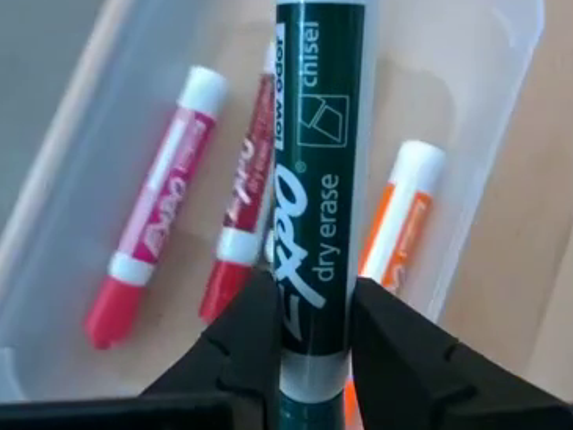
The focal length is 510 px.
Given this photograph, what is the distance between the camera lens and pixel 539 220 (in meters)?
0.21

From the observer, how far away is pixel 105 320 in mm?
204

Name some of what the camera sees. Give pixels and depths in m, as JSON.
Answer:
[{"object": "dark green marker", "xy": [314, 192], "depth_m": 0.086}]

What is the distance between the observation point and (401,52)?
8.69 inches

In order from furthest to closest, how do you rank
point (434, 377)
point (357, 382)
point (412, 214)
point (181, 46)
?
1. point (181, 46)
2. point (412, 214)
3. point (357, 382)
4. point (434, 377)

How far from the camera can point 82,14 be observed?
0.25 metres

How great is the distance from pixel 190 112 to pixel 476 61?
12.6 cm

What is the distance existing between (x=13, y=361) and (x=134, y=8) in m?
0.17

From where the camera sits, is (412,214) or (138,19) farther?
(138,19)

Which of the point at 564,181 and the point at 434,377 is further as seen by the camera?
the point at 564,181

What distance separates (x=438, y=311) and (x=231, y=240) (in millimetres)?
88

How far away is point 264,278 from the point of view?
0.339ft

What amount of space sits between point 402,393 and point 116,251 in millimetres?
166

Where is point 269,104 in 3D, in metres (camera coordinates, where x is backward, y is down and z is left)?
(-0.212, -0.046, 0.007)

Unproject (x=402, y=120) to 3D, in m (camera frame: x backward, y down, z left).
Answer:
(-0.215, -0.040, -0.049)

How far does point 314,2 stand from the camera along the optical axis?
79 millimetres

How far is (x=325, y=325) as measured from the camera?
0.305 ft

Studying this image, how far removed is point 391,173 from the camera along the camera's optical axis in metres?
0.21
